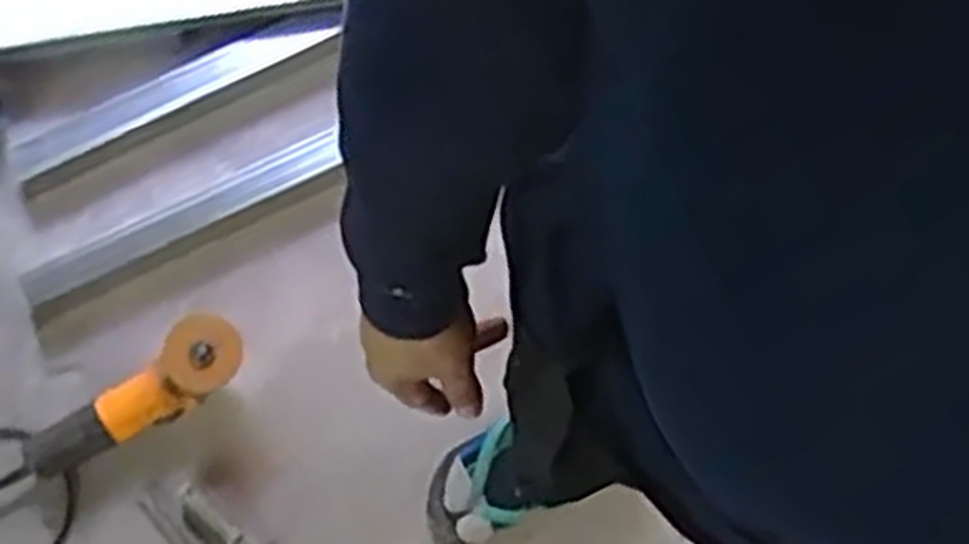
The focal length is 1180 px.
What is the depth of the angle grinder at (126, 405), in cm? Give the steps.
Opposite edges: (42, 478), (235, 327)
Real span ≈ 28.4 cm
Span in pixels = √((235 - 42)² + (478 - 327)²) = 245 px
Distance from the camera = focal length · real span / span in pixels = 1180 · 28.4 / 245 = 136.8 cm
